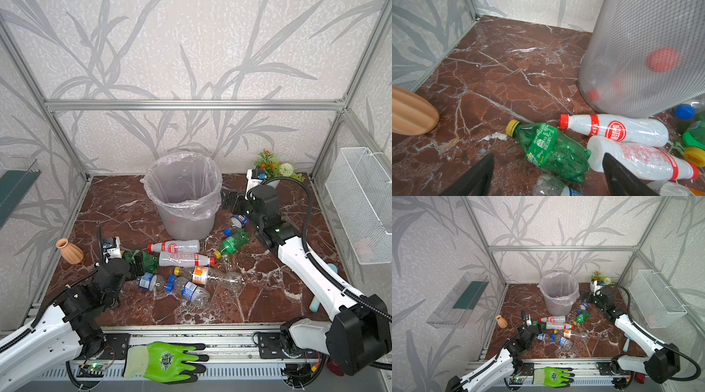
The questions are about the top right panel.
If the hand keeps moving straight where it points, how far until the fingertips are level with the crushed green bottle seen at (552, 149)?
About 0.071 m.
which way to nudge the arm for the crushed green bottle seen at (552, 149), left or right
The crushed green bottle seen at (552, 149)? right.
